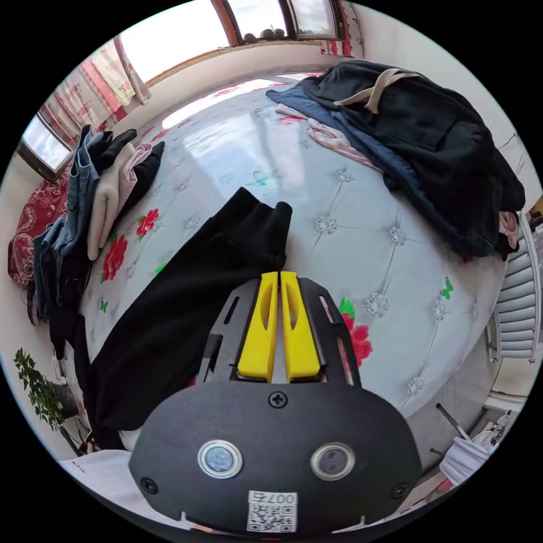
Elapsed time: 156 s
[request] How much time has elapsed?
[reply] The elapsed time is 156 seconds.
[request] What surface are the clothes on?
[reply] The clothes are on a pale, shiny surface with a floral pattern.
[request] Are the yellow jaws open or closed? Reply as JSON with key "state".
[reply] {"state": "closed"}
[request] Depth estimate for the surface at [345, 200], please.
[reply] 0.222 m.
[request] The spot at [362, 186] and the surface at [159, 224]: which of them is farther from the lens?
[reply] The surface at [159, 224].
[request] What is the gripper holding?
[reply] The gripper doesn't appear to be holding anything.
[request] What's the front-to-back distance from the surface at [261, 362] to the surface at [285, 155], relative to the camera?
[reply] 0.207 m.
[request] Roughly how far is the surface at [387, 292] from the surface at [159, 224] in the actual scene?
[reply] 0.439 m.
